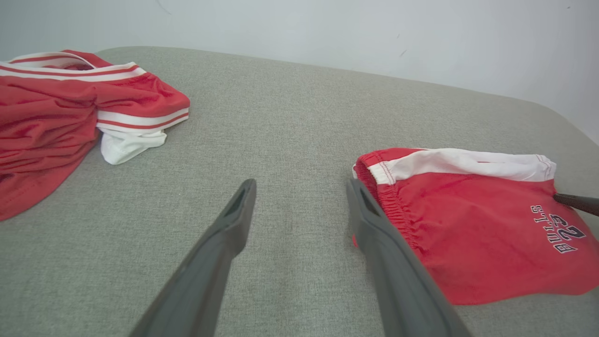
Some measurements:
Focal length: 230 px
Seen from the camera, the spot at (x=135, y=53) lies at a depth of 0.362 m.
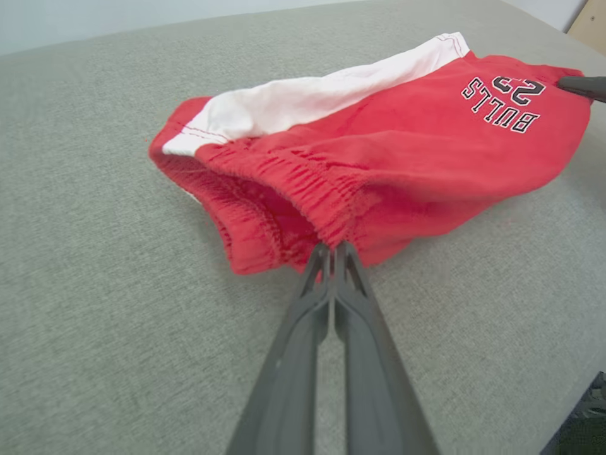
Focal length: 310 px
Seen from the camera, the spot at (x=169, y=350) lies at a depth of 0.140 m.
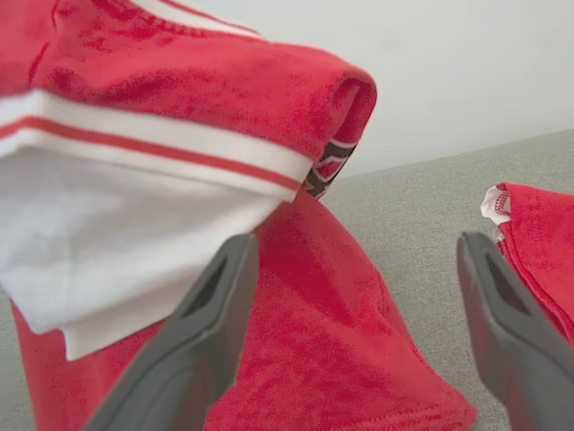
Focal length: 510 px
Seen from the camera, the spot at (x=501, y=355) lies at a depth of 0.079 m.
